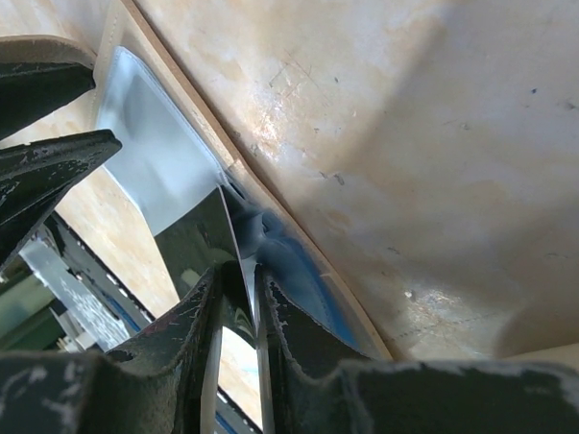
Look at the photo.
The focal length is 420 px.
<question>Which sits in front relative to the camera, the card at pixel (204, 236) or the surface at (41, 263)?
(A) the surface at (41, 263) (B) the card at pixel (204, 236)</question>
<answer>(B)</answer>
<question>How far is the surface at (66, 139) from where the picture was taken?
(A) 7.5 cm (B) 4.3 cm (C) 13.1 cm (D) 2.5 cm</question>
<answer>(C)</answer>
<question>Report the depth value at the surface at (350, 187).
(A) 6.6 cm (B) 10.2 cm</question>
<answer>(B)</answer>
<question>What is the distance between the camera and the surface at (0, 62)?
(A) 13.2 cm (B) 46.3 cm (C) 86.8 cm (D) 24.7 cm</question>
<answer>(A)</answer>
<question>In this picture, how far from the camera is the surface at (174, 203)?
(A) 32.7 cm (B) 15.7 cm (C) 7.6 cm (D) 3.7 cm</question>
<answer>(B)</answer>
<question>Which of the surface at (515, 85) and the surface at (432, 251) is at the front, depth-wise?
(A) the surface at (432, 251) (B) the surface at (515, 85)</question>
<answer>(B)</answer>
